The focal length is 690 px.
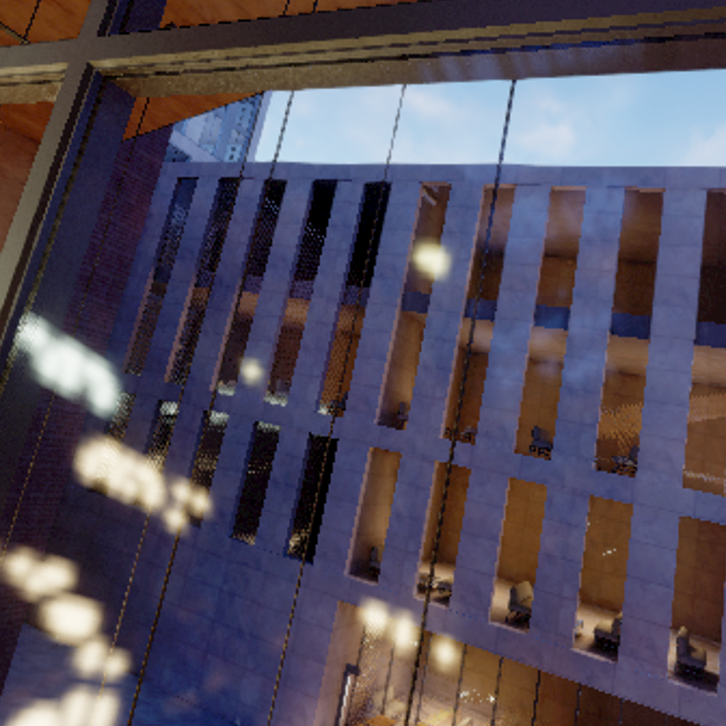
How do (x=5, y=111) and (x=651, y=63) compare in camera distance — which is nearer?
(x=651, y=63)

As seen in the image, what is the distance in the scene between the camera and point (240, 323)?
3279 centimetres

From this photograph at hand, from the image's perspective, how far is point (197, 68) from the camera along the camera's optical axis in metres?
1.76

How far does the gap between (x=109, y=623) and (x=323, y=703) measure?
7.44 metres

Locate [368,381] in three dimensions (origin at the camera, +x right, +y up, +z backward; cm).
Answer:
(16, -36, -2045)

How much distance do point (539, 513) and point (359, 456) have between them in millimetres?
7879

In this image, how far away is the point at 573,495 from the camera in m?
17.5

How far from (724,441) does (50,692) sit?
20.6m

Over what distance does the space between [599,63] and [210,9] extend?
4.03 meters

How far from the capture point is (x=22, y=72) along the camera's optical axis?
81.0 inches

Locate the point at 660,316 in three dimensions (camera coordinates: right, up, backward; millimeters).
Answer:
(7427, 1271, -17192)

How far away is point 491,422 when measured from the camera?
61.3ft

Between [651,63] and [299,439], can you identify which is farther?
[299,439]

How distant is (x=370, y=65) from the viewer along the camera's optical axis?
157cm

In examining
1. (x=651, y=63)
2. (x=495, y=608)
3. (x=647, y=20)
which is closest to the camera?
(x=647, y=20)

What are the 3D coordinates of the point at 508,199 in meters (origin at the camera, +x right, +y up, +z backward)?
(4.51, 5.13, -20.71)

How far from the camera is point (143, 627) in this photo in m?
22.3

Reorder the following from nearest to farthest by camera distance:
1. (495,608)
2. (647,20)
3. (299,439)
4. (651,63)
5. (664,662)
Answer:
(647,20) → (651,63) → (664,662) → (495,608) → (299,439)

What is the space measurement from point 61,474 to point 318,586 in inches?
290

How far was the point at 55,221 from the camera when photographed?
75.8 inches

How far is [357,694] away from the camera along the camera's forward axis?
21707 millimetres

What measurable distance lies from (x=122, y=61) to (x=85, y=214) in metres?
0.45

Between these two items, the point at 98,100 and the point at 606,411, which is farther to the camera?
the point at 606,411
